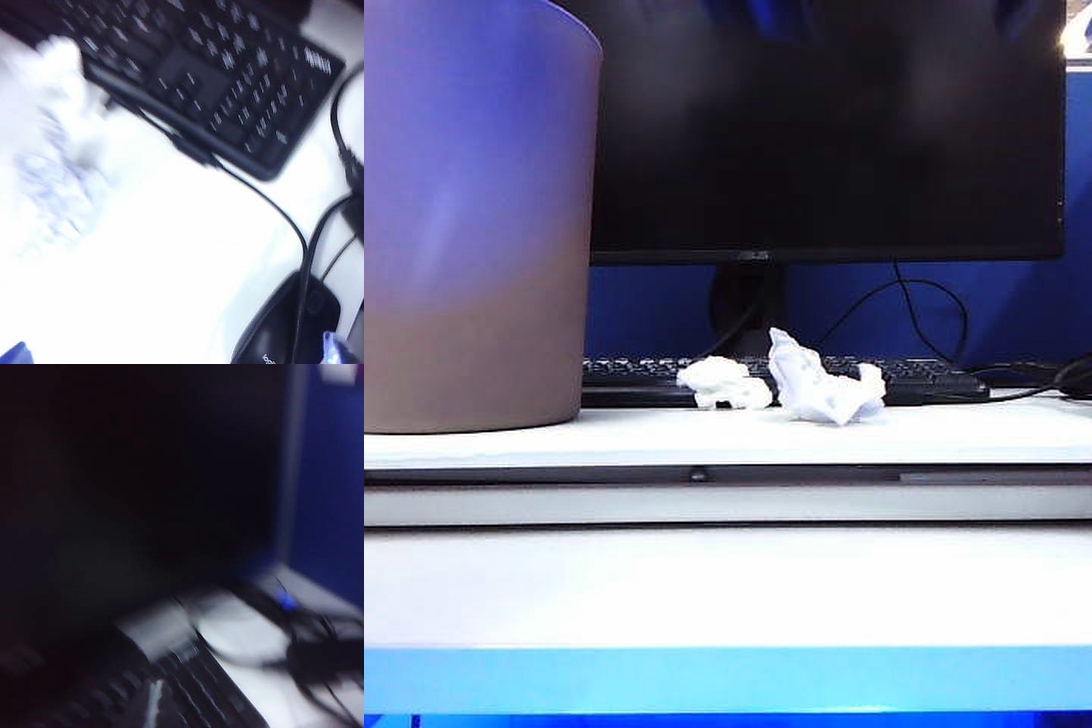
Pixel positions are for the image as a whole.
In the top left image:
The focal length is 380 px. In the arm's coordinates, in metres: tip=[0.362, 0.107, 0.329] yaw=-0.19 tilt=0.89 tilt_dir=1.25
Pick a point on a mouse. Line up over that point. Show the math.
Mouse: at (286, 336)
Where the gripper would land: (162, 331)
Error right in the image ≈ 0.095 m
Error up in the image ≈ -0.002 m
Image right, in the arm's axes = (cos(yaw), sin(yaw)) = (cos(-0.19), sin(-0.19)) = (0.982, -0.189)
Image up, in the arm's axes = (-sin(yaw), cos(yaw)) = (0.189, 0.982)
Move = error right * image right + error up * image up = 0.095 * (0.982, -0.189) + (-0.002) * (0.189, 0.982) = (0.093, -0.020) m
Goal = tip + move = (0.362, 0.107) + (0.093, -0.020) = (0.455, 0.087) m
Distance to move = sqrt(0.093^2 + (-0.020)^2) = 0.095 m
Already lined up (within 0.02 m)? 0.095 >= 0.02, so no
